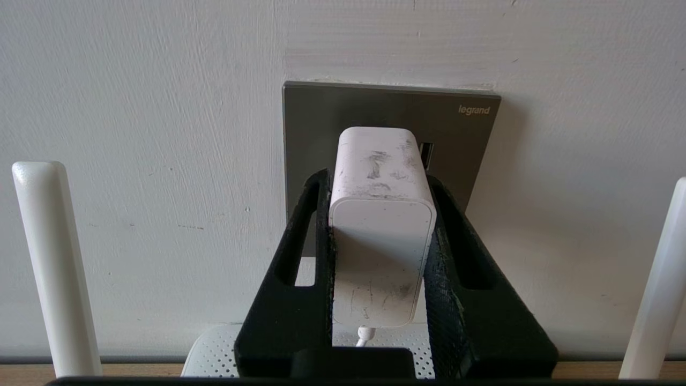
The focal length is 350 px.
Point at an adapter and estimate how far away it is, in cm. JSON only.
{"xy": [380, 225], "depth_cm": 10.0}
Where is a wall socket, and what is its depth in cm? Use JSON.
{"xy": [461, 133], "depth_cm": 14.8}
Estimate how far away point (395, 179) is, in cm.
10.5
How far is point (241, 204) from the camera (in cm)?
17.5
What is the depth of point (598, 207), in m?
0.187
